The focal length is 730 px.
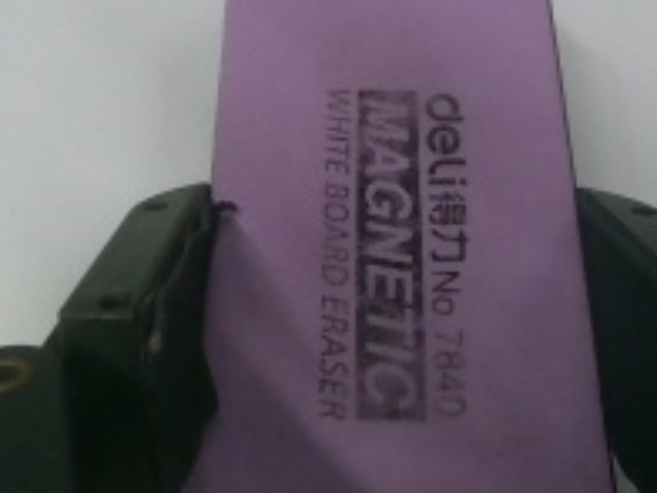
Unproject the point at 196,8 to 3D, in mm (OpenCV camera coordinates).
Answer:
(-27, -49, 148)

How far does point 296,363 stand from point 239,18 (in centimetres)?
4.6

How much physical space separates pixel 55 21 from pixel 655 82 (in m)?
0.120

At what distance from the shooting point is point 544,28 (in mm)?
94

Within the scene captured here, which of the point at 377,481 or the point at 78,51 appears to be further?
the point at 78,51

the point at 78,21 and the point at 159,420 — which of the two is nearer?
the point at 159,420

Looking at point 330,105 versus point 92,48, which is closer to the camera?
point 330,105

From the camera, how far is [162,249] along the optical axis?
7.7 centimetres

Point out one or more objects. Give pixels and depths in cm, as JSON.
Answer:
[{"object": "eraser", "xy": [387, 41], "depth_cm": 9.4}]

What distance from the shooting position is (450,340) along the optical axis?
82mm

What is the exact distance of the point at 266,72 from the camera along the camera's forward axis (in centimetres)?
9.3

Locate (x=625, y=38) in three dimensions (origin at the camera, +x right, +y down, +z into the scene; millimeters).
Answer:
(58, -41, 140)

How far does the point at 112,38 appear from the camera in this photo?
0.146 meters

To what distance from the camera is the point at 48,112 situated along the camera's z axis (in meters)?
0.141

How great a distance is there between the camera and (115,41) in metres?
0.146

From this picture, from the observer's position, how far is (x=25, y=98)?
14.2 cm

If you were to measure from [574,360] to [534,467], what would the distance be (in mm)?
12
